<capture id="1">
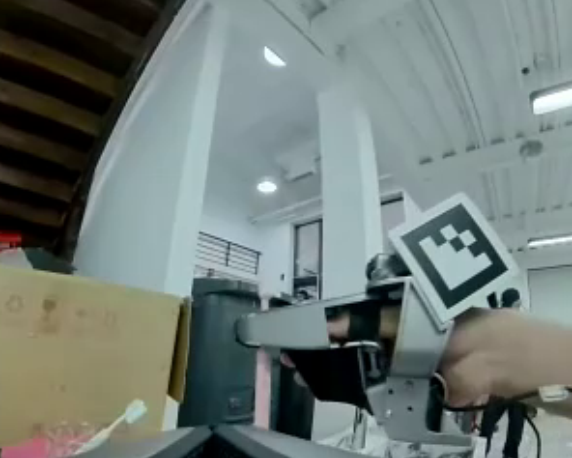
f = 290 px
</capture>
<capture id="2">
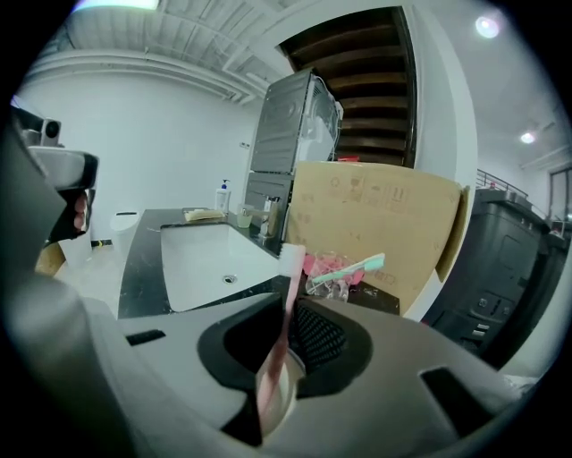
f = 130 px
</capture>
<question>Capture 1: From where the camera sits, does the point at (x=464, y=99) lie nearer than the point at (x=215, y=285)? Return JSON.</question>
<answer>{"estimate": false}</answer>
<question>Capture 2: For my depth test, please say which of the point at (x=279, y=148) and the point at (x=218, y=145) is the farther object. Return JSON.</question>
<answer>{"estimate": "point at (x=218, y=145)"}</answer>
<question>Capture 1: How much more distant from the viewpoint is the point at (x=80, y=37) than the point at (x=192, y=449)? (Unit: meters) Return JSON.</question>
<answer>{"estimate_m": 1.1}</answer>
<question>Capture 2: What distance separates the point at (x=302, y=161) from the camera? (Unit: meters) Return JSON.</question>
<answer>{"estimate_m": 0.5}</answer>
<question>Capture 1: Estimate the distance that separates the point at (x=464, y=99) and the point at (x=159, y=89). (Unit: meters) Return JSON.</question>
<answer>{"estimate_m": 2.2}</answer>
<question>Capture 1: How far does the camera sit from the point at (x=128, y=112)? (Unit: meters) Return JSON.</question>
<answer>{"estimate_m": 1.8}</answer>
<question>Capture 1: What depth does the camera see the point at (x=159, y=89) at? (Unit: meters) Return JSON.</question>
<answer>{"estimate_m": 1.5}</answer>
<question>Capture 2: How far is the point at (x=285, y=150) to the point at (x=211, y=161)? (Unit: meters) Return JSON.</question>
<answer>{"estimate_m": 1.9}</answer>
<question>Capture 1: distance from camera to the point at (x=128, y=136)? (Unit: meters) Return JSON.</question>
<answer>{"estimate_m": 1.6}</answer>
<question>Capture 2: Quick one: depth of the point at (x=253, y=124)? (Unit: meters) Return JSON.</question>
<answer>{"estimate_m": 2.2}</answer>
